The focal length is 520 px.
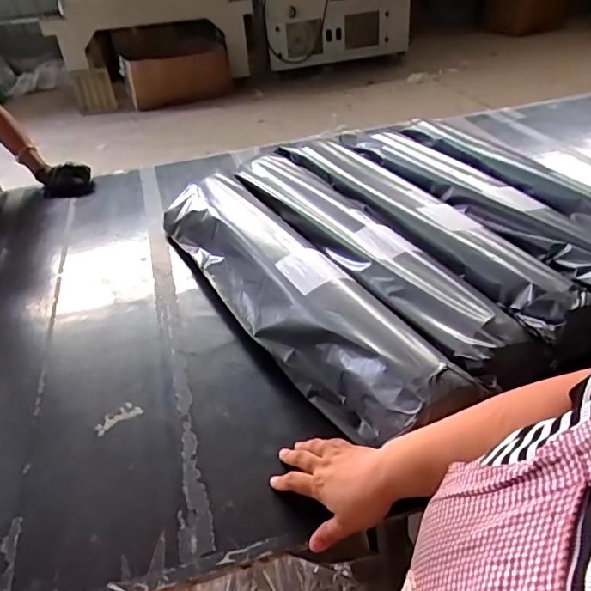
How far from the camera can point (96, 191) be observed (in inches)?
51.70

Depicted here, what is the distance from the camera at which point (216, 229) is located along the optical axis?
38.59 inches

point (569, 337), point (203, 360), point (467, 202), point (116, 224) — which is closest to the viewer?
point (569, 337)

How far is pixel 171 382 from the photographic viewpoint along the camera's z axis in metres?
0.78

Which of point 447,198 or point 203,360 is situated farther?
point 447,198

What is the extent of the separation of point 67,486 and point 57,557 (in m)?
0.10

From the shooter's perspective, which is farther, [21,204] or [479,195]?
[21,204]

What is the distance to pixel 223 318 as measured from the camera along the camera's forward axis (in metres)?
0.87

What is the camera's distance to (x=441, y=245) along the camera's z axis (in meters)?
0.82

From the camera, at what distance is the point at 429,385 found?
0.59m

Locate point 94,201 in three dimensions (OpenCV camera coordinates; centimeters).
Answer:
(-49.0, -23.0, 127.4)

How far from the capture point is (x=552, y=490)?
0.27 metres

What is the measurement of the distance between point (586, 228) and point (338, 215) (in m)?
0.42

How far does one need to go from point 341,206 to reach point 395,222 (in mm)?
110

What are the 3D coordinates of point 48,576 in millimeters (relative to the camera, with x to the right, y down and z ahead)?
(-265, 302, 551)

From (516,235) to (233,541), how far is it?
2.073 ft

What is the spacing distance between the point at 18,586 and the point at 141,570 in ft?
0.42

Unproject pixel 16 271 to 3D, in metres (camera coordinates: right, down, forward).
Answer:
(-0.599, -0.051, 1.122)

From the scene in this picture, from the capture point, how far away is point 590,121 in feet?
5.43

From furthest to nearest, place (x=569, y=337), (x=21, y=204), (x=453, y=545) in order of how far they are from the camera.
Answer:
(x=21, y=204)
(x=569, y=337)
(x=453, y=545)

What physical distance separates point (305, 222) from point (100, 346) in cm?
40.7

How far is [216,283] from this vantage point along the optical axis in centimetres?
90.7

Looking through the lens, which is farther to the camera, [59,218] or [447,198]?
[59,218]
